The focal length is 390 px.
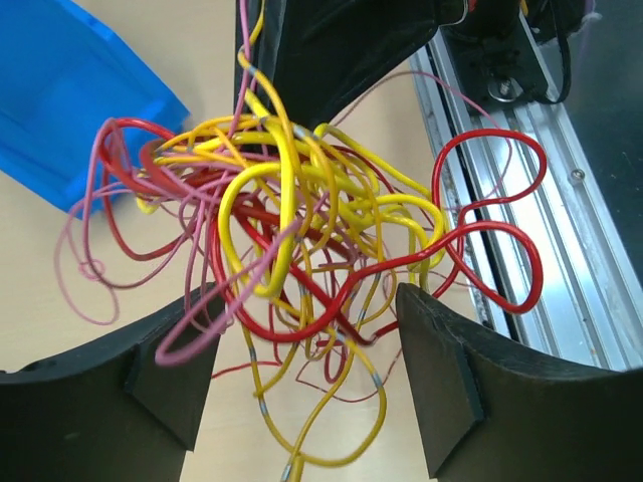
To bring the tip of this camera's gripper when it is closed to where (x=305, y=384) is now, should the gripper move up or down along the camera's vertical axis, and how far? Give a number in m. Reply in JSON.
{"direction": "down", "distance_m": 0.094}

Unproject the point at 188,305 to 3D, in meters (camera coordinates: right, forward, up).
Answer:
(-0.040, 0.115, -0.017)

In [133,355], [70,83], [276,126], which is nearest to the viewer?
[133,355]

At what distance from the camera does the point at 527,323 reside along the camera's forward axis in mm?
295

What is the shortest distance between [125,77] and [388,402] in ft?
1.489

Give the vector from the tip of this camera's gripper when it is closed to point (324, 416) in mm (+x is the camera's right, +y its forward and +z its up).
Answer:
(6, 157, -116)

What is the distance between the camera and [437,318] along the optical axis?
102mm

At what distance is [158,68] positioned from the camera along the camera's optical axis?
1.538ft

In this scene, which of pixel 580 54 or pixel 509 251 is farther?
pixel 580 54

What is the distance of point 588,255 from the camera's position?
0.985 feet

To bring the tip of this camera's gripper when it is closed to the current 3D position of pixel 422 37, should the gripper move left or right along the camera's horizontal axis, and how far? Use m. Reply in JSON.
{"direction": "right", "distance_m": 0.040}

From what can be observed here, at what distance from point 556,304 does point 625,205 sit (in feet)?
0.326

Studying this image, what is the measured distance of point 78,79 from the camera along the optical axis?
487 mm

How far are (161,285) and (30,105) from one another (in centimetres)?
32.1

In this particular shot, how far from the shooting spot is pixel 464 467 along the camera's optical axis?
80 millimetres

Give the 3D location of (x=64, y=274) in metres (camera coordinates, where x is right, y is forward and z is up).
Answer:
(-0.268, 0.402, -0.029)

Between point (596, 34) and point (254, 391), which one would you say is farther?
point (596, 34)

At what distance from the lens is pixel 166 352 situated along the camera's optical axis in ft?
0.313

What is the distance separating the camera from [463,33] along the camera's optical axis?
1.214ft

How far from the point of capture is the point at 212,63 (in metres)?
0.452

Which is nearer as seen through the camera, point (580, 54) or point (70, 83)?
point (580, 54)

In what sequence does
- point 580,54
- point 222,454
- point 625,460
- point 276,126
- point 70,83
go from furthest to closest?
1. point 70,83
2. point 580,54
3. point 222,454
4. point 276,126
5. point 625,460

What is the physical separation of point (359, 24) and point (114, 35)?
305mm

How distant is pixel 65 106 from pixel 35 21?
9.2cm

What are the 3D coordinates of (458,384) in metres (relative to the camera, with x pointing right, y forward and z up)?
(0.027, 0.079, -0.028)

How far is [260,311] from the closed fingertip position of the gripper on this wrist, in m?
0.203

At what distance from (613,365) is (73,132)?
577 millimetres
